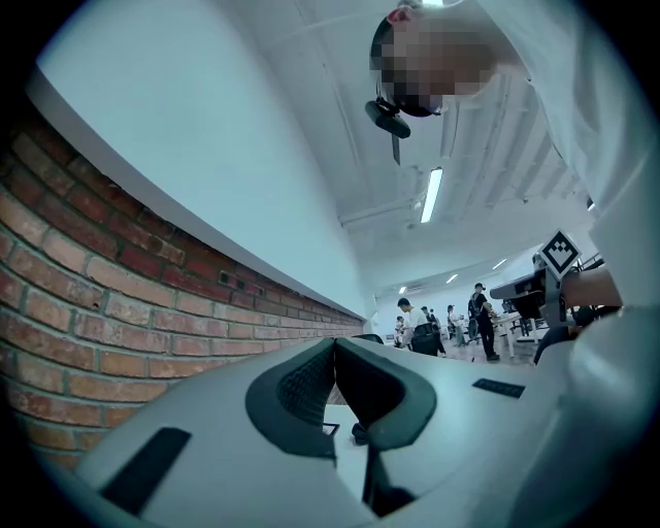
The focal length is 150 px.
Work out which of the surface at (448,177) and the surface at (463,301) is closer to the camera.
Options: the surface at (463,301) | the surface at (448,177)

the surface at (448,177)

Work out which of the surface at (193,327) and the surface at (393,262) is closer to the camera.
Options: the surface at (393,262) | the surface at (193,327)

the surface at (193,327)

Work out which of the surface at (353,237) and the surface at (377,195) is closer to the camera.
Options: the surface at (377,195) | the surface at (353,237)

the surface at (377,195)

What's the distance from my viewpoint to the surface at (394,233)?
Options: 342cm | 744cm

342cm

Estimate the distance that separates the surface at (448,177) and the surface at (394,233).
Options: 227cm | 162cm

162cm

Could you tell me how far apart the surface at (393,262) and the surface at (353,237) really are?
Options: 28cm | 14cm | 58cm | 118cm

118cm

